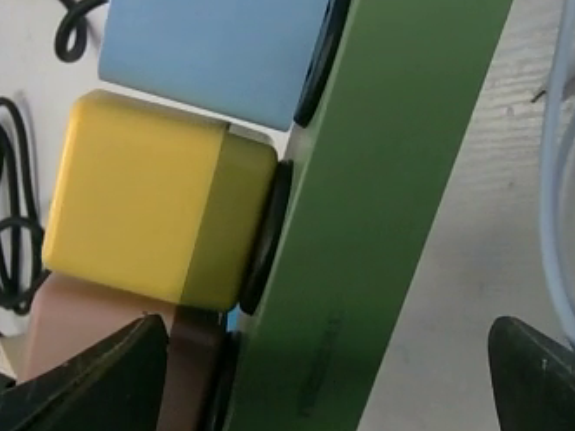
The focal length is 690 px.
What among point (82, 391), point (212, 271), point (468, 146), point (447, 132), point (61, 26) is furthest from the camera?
point (61, 26)

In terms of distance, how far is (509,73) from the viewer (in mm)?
210

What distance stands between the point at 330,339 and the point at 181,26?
0.069 metres

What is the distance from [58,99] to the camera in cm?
47.9

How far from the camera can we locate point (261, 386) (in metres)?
0.142

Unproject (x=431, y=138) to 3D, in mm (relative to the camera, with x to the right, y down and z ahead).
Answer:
(27, -14, 128)

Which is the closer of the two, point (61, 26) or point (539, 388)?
point (539, 388)

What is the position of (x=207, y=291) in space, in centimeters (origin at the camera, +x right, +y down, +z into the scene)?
(-1.7, 1.7, 15.2)

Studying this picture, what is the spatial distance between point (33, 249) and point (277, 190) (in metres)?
0.442

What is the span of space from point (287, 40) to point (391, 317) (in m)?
0.059

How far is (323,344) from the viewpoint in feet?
0.459

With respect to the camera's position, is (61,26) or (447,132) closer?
(447,132)

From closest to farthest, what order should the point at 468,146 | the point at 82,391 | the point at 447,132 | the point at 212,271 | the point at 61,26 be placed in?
the point at 82,391 → the point at 447,132 → the point at 212,271 → the point at 468,146 → the point at 61,26

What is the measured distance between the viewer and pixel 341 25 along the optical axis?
5.09 inches

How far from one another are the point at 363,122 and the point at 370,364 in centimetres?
5.0

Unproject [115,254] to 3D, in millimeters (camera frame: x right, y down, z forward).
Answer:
(-37, 9, 151)

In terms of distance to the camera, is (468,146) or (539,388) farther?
(468,146)

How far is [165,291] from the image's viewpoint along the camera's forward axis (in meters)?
0.152

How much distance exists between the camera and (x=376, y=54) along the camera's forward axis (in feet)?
0.405

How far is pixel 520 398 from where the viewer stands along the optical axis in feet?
0.406

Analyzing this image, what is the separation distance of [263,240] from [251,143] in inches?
0.82

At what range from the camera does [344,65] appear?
0.409 feet
